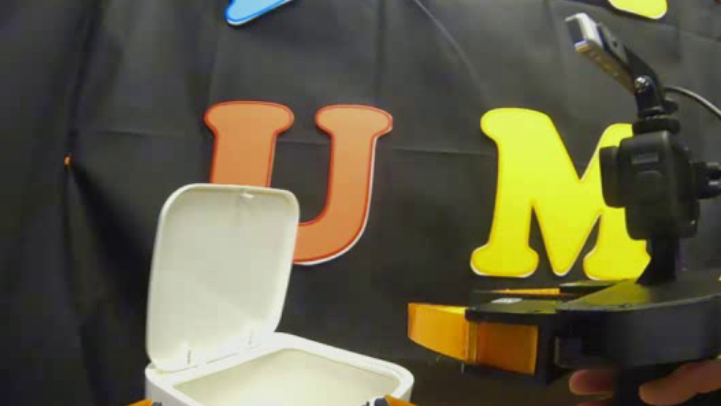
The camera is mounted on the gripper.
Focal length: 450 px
The range from the camera to the spot at x=578, y=73 is 27.1 inches.
Seen from the camera, the spot at x=433, y=164 lies at a depth of 27.4 inches.
The actual distance between the spot at x=578, y=73 and the spot at x=433, y=164 is close to 13.4 inches.
The depth of the spot at x=256, y=89 is 29.1 inches.
